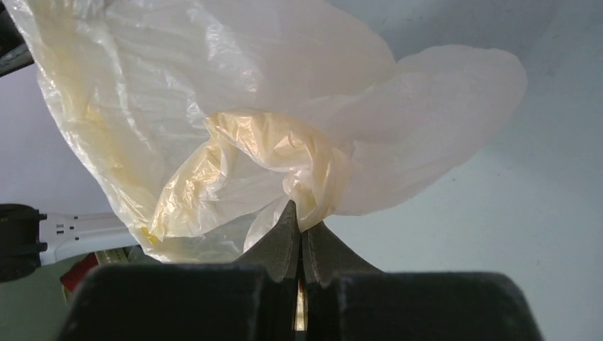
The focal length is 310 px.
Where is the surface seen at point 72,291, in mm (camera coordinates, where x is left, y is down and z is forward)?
(655, 342, 856)

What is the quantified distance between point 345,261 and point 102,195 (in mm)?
884

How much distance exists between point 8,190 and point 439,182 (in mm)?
838

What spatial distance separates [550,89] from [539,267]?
235 millimetres

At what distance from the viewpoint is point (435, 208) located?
1.512 feet

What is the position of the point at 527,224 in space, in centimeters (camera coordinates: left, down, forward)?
(-29.2, 7.1, 39.6)

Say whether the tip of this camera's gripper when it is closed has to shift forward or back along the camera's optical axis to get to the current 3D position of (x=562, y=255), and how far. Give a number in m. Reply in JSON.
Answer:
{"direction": "forward", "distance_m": 0.222}

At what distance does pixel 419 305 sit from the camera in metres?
0.03

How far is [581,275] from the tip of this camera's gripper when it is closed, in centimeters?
40.6

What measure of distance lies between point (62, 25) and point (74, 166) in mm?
661

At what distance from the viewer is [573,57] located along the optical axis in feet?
1.31

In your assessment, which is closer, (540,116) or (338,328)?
(338,328)

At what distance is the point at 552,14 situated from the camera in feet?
1.39

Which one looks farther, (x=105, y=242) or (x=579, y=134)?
(x=105, y=242)

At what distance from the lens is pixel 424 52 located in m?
0.50

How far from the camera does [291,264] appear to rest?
0.08m

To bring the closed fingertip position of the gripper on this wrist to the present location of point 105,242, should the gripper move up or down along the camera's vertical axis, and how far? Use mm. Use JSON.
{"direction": "down", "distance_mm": 98}

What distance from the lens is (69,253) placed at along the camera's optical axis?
1.484ft

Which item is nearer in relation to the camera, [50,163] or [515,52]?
[515,52]

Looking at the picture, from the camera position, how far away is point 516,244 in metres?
0.40

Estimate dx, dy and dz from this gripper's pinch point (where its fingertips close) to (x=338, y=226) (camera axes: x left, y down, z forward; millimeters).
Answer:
(-62, 82, 396)

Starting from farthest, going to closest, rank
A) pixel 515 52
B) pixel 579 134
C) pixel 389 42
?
pixel 389 42, pixel 515 52, pixel 579 134

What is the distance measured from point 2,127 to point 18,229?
0.931ft

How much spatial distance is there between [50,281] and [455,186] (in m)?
1.17

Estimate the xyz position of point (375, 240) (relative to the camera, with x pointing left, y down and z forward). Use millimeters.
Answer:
(-117, 115, 504)

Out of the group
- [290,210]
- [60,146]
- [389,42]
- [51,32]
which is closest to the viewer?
[290,210]

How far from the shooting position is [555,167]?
390mm
